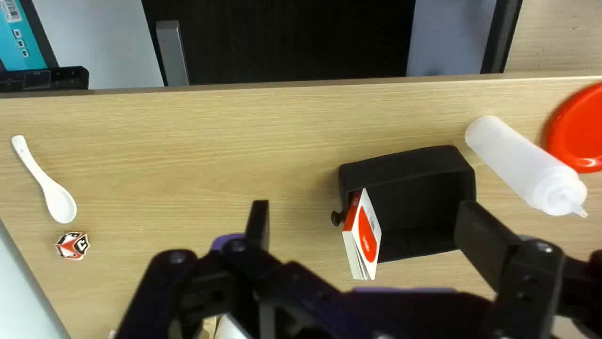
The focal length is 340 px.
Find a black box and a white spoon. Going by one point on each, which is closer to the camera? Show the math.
Black box: pixel (416, 170), depth: about 44.5 cm
White spoon: pixel (61, 205), depth: about 50.7 cm
Compare the depths: 44.5 < 50.7
Answer: black box
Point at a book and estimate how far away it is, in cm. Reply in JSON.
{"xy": [362, 233], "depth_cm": 46.3}
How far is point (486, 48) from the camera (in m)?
0.671
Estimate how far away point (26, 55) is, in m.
0.576
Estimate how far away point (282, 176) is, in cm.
51.2
